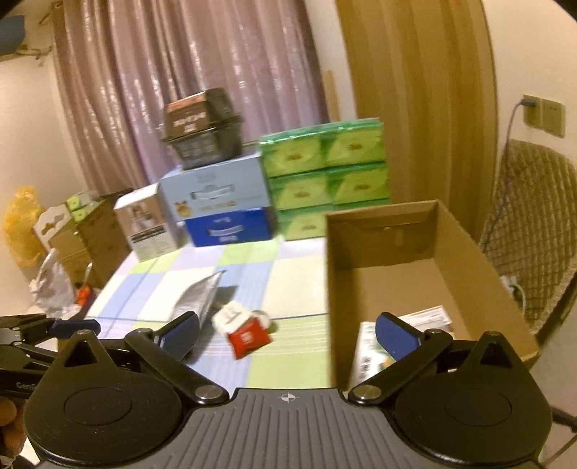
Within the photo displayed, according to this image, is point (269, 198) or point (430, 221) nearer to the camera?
point (430, 221)

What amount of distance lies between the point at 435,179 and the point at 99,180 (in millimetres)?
2150

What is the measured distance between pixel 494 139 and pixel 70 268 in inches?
75.79

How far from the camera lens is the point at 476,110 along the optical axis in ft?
1.980

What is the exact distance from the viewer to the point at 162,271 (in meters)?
0.650

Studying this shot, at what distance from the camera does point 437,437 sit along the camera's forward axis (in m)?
0.037

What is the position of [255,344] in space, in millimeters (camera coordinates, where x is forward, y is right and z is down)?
(403, -52, 148)

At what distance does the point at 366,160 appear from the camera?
0.515 metres

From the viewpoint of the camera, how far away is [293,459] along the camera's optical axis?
0.123 feet

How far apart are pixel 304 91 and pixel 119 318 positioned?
1.361 metres

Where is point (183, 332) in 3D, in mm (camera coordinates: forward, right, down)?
(106, -45, 35)

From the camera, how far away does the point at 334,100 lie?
3.143ft

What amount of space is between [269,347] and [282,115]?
134.5 cm

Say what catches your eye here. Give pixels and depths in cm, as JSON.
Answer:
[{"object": "open cardboard box", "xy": [426, 274], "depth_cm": 45.8}, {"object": "pink curtain", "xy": [180, 72], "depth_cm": 121.4}, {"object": "dark plastic tub", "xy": [202, 126], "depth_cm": 52.5}]

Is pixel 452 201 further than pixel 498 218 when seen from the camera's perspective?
Yes

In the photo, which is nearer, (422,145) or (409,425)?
(409,425)

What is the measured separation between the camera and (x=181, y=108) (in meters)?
0.510

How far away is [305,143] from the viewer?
0.519m
